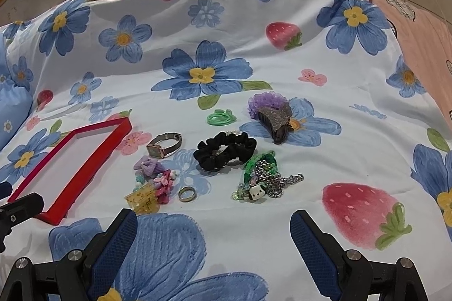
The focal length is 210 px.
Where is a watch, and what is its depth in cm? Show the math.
Position in the image: (156, 151)
Opposite edges: (148, 153), (181, 135)
Size in pixels = √((181 - 148)² + (153 - 135)²) = 38 px
Actual size ≈ 6.9 cm
Depth = focal length · actual size / size in pixels = 210 · 6.9 / 38 = 38.1 cm
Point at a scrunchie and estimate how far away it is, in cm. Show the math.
Position in the image: (241, 147)
Opposite edges: (195, 158), (255, 140)
Size in pixels = √((255 - 195)² + (158 - 140)²) = 63 px
Actual size ≈ 9.0 cm
Depth = focal length · actual size / size in pixels = 210 · 9.0 / 63 = 30.0 cm
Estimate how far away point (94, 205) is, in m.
0.279
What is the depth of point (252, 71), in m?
0.565
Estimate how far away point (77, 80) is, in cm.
64.6
